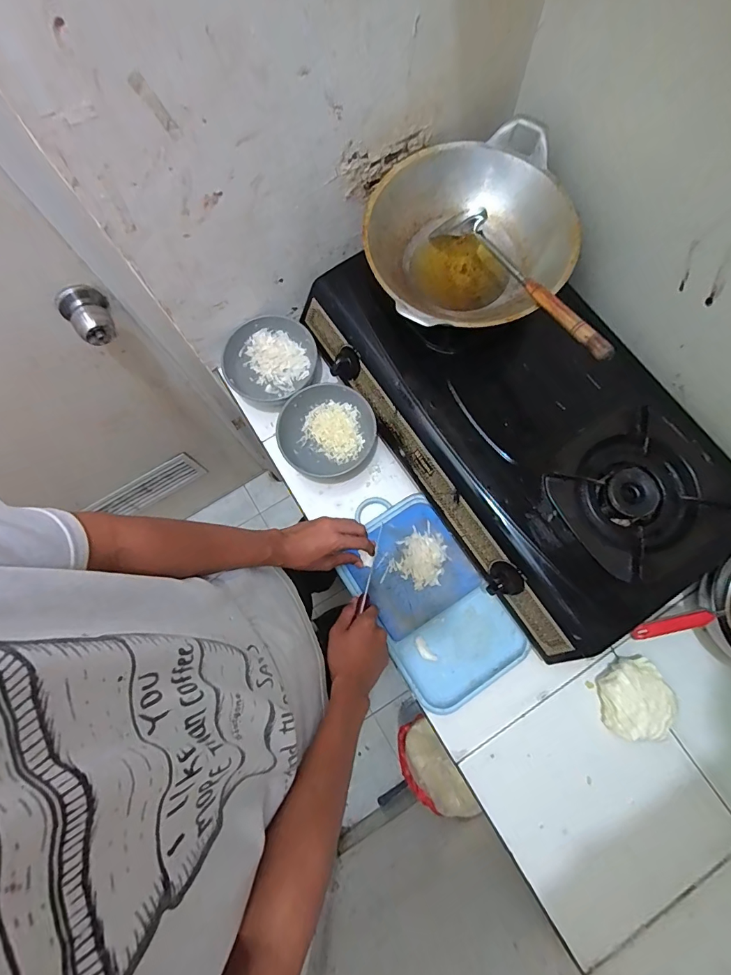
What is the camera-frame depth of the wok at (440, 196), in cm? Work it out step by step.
Opposite edges: (374, 276), (571, 199)
Real span parallel to the image plane ≈ 31.2 cm
Span in the image = √((571 − 374)² + (276 − 199)²) = 212 px
Focal length ≈ 420 px
Depth = focal length × real span / span in the image = 420 × 31.2 / 212 = 61.8 cm
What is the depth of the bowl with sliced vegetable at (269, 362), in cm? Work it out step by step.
Opposite edges: (221, 361), (318, 361)
Real span parallel to the image plane ≈ 17.5 cm
Span in the image = 318 − 221 = 97 px
Depth = focal length × real span / span in the image = 420 × 17.5 / 97 = 75.8 cm
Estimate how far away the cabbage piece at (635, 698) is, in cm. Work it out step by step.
Opposite edges: (635, 655), (635, 742)
Real span parallel to the image plane ≈ 13.0 cm
Span in the image = 742 − 655 = 87 px
Depth = focal length × real span / span in the image = 420 × 13.0 / 87 = 62.8 cm
